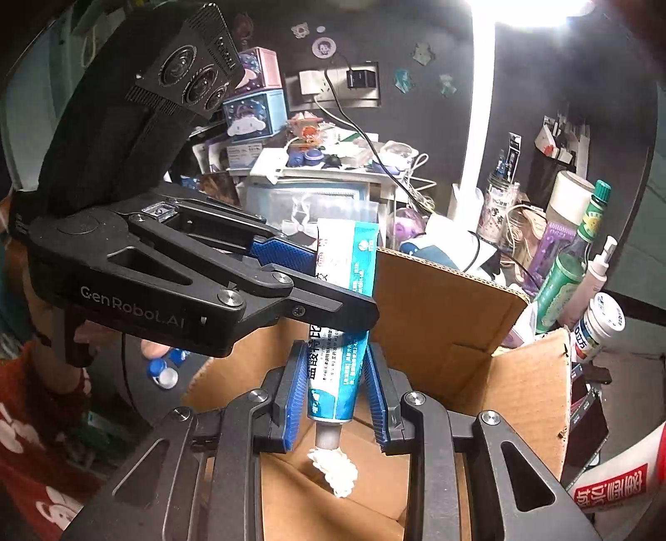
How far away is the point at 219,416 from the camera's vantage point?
0.232ft

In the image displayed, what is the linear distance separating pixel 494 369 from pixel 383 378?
0.129 meters

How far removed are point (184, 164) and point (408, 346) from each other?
57.5cm

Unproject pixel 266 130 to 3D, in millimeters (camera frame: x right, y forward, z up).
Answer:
(-117, 386, 274)

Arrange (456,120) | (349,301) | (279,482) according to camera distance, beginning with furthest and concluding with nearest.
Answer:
(456,120), (279,482), (349,301)

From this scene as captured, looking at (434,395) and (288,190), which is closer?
(434,395)

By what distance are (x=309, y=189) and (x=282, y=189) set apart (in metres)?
0.048

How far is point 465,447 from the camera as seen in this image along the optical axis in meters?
0.062

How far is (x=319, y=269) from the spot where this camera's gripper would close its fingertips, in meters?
0.045

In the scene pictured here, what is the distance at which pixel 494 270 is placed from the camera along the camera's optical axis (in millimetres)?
307

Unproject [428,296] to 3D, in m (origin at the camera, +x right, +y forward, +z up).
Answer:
(0.070, 0.177, -0.009)

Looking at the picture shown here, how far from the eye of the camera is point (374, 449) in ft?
0.731

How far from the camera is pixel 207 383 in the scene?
0.401ft

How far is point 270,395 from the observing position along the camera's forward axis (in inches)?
3.24

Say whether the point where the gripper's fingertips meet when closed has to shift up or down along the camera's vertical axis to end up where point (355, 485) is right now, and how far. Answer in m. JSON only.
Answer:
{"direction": "down", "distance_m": 0.162}

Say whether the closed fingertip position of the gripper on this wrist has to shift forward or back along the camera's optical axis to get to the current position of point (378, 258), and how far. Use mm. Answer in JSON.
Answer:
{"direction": "forward", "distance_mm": 52}

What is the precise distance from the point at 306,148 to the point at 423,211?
0.846 ft

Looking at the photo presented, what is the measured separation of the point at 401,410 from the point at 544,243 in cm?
39.6

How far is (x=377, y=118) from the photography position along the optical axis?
432 millimetres

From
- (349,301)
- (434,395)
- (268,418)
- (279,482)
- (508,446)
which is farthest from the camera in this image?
(434,395)

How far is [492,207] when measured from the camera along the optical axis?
1.261 feet

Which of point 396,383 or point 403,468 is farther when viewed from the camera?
point 403,468

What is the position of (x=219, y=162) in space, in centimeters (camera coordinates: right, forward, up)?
(-24.8, 48.0, 26.7)

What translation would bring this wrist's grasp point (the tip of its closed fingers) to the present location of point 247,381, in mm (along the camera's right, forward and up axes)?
(-55, 19, -25)

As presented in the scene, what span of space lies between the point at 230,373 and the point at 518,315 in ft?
0.609

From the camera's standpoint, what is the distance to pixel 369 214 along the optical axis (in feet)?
1.161

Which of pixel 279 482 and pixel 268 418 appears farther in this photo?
pixel 279 482
